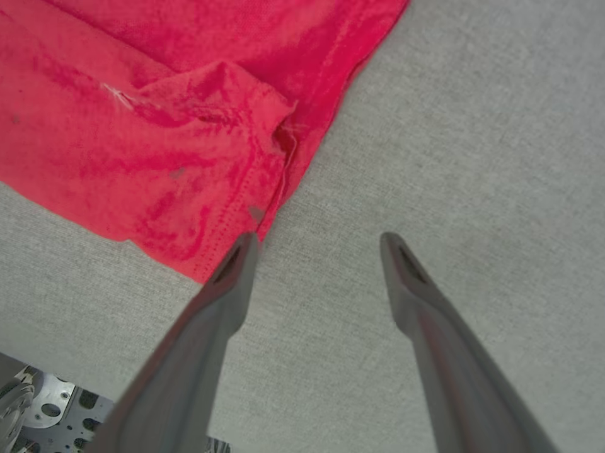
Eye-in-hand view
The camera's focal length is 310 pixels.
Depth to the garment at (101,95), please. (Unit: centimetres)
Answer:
13.2 cm
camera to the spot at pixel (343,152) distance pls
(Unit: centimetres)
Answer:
14.3 cm
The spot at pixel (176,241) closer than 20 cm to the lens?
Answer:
Yes
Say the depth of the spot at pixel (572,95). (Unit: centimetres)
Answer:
14.1 cm
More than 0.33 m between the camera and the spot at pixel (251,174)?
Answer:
No
